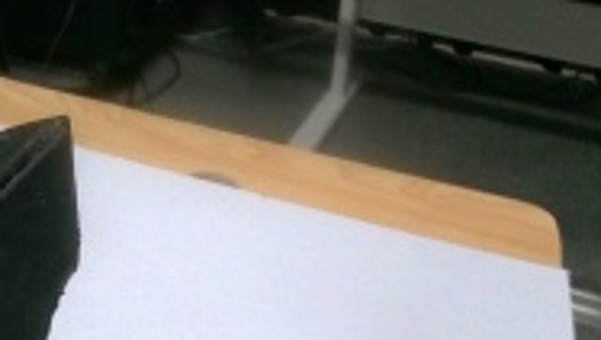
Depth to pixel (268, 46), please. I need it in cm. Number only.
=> 217.0
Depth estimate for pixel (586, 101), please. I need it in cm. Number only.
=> 208.5
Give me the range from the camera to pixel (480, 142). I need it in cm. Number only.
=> 181.9
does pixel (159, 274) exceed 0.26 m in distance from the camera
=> Yes.
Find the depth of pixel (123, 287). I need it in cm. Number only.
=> 39.7
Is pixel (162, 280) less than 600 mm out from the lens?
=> Yes.
